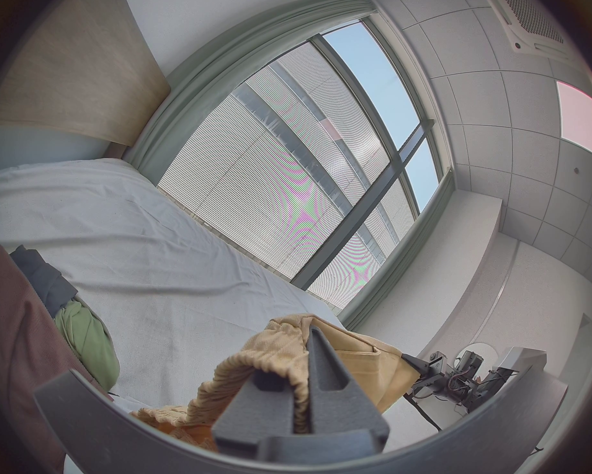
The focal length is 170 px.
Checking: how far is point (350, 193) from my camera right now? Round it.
1.5 m.

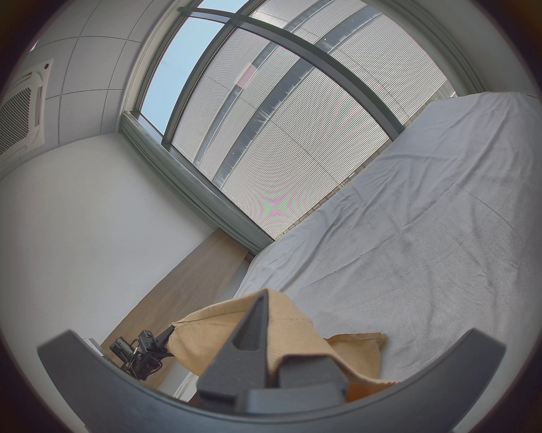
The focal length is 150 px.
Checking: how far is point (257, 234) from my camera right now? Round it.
1.4 m.

